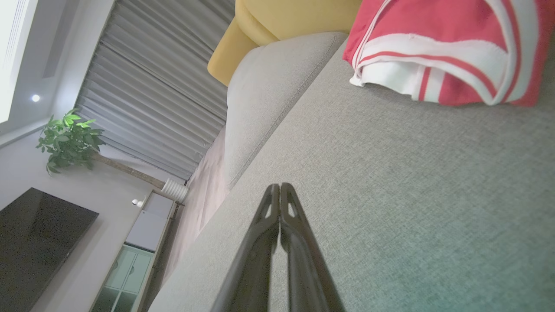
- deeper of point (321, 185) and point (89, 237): point (89, 237)
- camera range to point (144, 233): 2.3 meters
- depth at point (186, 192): 3.4 meters
